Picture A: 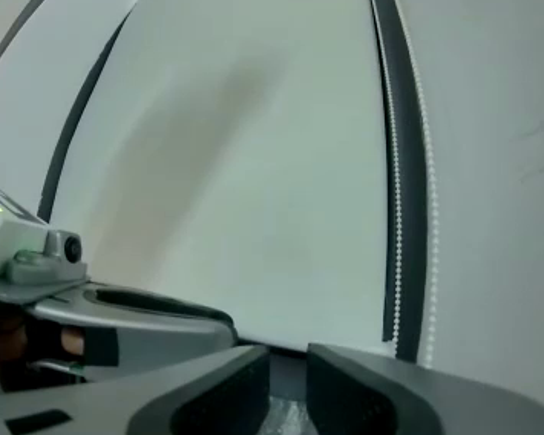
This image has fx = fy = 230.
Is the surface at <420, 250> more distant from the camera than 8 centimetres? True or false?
true
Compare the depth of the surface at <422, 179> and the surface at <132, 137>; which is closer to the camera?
the surface at <422, 179>
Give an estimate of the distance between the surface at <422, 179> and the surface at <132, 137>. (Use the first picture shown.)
46.0 centimetres
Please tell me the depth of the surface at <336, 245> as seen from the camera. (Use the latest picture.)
23.7 centimetres
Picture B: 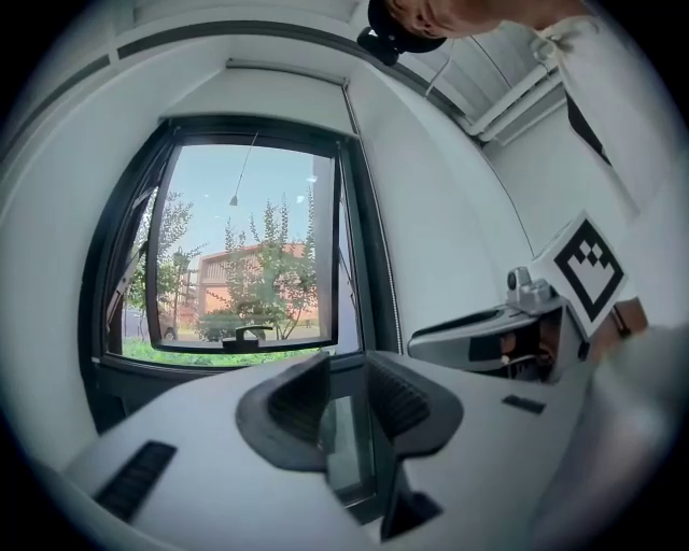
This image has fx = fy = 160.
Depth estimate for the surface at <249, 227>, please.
49.3 centimetres
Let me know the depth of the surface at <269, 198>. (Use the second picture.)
52.1 centimetres
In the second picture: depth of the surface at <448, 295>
25.7 centimetres
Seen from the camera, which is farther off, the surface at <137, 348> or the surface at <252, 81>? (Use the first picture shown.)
the surface at <252, 81>
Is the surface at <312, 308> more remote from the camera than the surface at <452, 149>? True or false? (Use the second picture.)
true
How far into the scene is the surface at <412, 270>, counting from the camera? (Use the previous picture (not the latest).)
19.6 centimetres
